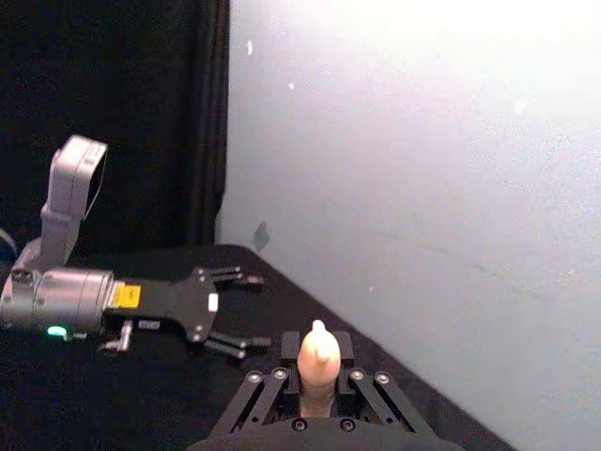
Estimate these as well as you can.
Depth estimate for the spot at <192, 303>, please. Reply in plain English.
Estimated at 34.6 centimeters.

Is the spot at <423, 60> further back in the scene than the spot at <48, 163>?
No

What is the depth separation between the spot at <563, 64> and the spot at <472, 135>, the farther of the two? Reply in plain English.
I'd say 7.6 centimeters.

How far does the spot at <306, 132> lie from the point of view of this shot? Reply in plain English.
Its depth is about 68.0 centimeters.

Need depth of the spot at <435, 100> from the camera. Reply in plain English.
Maybe 46.7 centimeters.

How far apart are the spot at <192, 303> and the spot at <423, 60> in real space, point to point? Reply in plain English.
The distance is about 40.9 centimeters.

